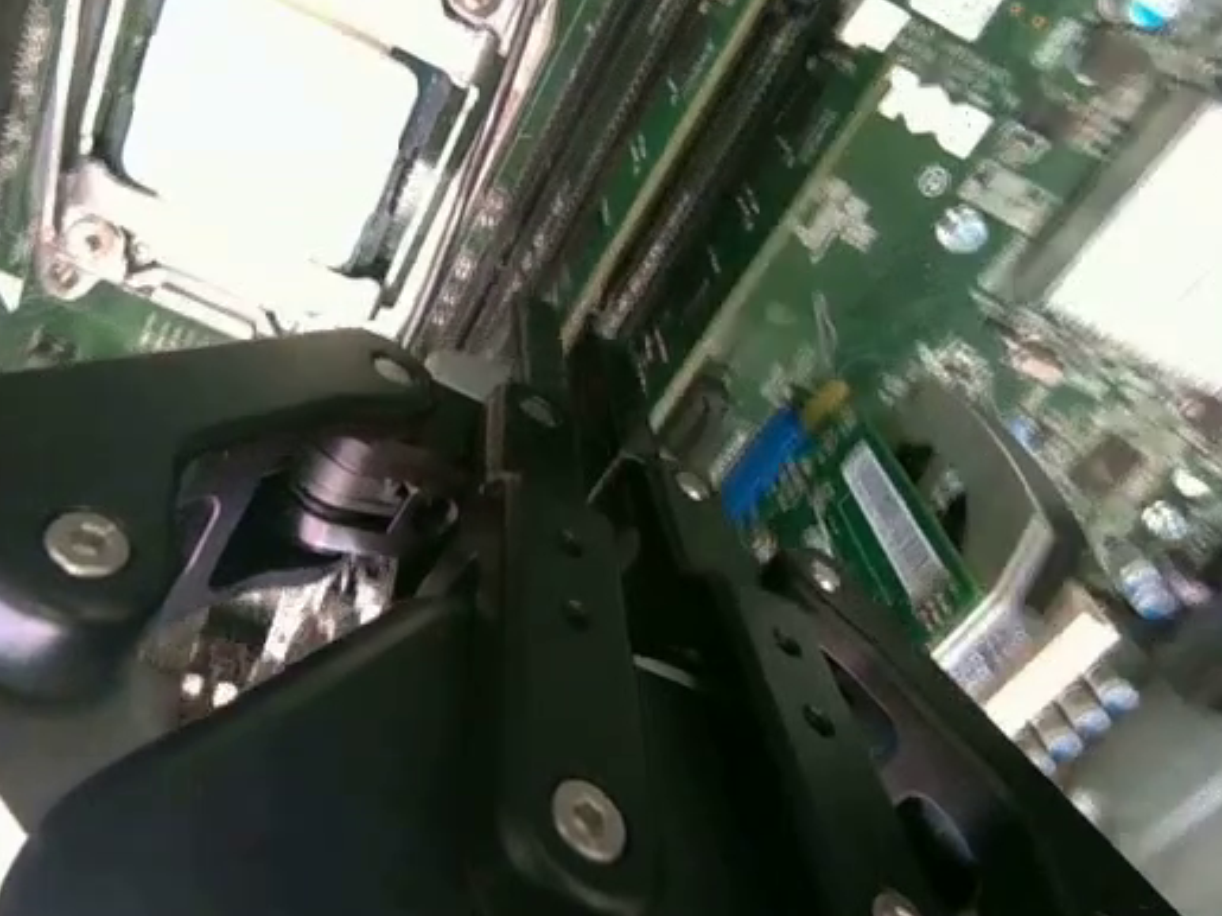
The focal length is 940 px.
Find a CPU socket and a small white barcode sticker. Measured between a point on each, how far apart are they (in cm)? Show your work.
CPU socket: at (300, 65), depth: about 15.5 cm
Small white barcode sticker: at (917, 568), depth: about 13.9 cm
Difference across the image: about 12.4 cm
Depth difference = 15.5 - 13.9 = 1.6 cm
Total distance = sqrt(difference across the image^2 + depth difference^2) = sqrt(12.4^2 + 1.6^2) = 12.5 cm
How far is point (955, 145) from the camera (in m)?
0.164
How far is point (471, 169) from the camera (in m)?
0.167
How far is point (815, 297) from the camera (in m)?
0.180
